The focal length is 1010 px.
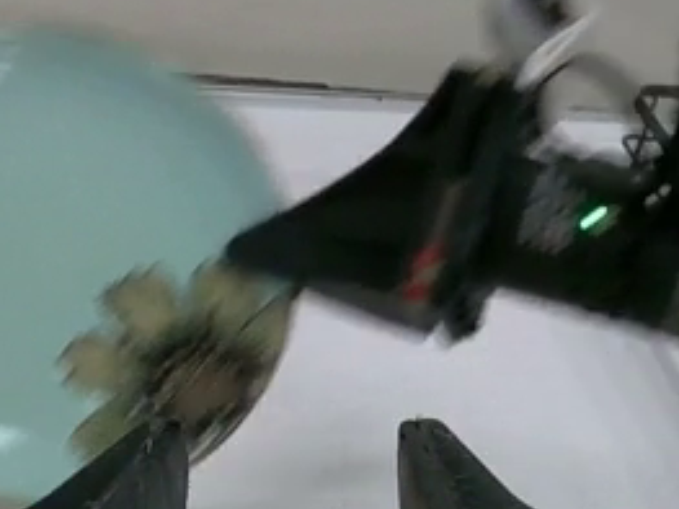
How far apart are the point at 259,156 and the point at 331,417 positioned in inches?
7.22

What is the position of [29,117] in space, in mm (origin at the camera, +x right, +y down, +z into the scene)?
(-119, -52, 390)

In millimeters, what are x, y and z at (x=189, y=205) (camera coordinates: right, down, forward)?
(-60, -19, 407)

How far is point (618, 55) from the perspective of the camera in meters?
0.899

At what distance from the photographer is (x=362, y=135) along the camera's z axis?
75.6cm

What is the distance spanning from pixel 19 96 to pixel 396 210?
0.496 ft

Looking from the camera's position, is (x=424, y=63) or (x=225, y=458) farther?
(x=424, y=63)

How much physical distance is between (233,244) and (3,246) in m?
0.087

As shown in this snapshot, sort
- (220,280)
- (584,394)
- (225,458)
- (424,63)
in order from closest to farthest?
1. (220,280)
2. (225,458)
3. (584,394)
4. (424,63)

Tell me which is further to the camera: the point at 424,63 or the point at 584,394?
the point at 424,63

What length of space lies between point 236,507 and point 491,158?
22.3cm

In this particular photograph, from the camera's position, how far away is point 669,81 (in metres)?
0.938

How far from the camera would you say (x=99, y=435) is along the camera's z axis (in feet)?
1.179

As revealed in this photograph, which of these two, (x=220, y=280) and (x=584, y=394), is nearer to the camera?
(x=220, y=280)

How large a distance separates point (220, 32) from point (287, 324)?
1.385 feet

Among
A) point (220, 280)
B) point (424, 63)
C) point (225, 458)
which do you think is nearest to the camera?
point (220, 280)

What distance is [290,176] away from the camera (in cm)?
69.7

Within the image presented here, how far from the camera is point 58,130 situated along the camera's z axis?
1.292ft

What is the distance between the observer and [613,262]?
0.358 metres

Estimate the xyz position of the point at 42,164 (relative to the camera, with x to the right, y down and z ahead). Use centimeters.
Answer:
(-11.3, -3.4, 38.5)

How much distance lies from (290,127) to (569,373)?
268 mm

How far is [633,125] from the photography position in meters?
0.888

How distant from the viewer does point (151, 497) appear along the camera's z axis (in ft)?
0.392
